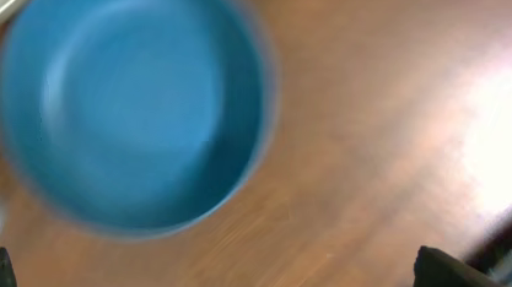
Query: which way to nudge the arm for the bowl at x=136, y=88, left or right
Result: Left.
Query: How much further along its pointing direction must the tool tip go to reach the level of the bowl at x=136, y=88 (cm)?
Result: 23.7 centimeters.
